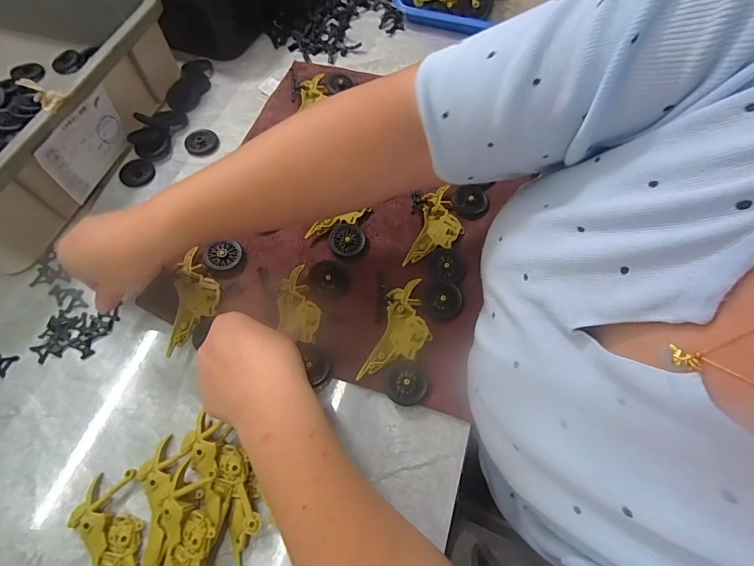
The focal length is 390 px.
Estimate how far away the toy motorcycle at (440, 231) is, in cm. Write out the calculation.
Edge pixels: (402, 266), (486, 186)
Actual size ≈ 11.8 cm
Size in pixels = √((486 − 402)² + (266 − 186)²) = 116 px
Depth = focal length × actual size ÷ size in pixels = 390 × 11.8 ÷ 116 = 39.7 cm
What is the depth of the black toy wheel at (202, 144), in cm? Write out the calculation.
Edge pixels: (184, 143), (219, 143)
Actual size ≈ 4.3 cm
Size in pixels = 219 − 184 = 35 px
Depth = focal length × actual size ÷ size in pixels = 390 × 4.3 ÷ 35 = 47.9 cm
